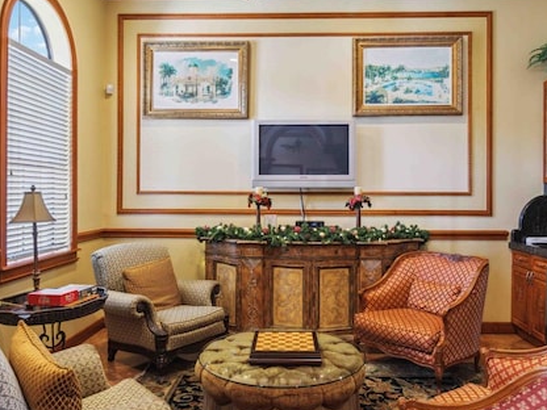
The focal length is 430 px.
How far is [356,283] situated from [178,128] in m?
2.37

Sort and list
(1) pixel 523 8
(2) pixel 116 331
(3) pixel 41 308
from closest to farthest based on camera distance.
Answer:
(3) pixel 41 308
(2) pixel 116 331
(1) pixel 523 8

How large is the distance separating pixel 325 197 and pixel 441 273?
1381 millimetres

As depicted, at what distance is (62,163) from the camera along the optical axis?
12.4 feet

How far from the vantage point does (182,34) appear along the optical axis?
4427mm

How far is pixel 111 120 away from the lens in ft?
14.8

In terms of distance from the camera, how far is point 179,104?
443 centimetres

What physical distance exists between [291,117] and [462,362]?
2.66 m

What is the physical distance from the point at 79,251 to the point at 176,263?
932 mm

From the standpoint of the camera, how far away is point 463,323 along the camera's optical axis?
310cm

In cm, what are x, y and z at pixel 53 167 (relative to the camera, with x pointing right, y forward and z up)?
(-185, 363, 32)

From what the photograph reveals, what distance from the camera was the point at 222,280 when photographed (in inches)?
158

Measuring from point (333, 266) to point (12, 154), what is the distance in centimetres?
268

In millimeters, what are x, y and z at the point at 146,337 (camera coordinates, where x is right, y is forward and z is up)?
(-945, 3226, -985)

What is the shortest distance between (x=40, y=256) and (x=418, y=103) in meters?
3.68

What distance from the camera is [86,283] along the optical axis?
411 cm

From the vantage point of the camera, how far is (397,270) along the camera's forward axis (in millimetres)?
3627

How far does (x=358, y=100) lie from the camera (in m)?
4.31

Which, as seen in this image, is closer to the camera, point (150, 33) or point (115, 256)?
point (115, 256)

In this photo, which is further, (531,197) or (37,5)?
(531,197)

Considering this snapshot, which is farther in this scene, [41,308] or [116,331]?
[116,331]

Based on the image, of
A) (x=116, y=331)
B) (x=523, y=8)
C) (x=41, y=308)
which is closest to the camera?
(x=41, y=308)

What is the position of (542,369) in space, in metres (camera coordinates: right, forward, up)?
(0.85, 1.35, -0.52)
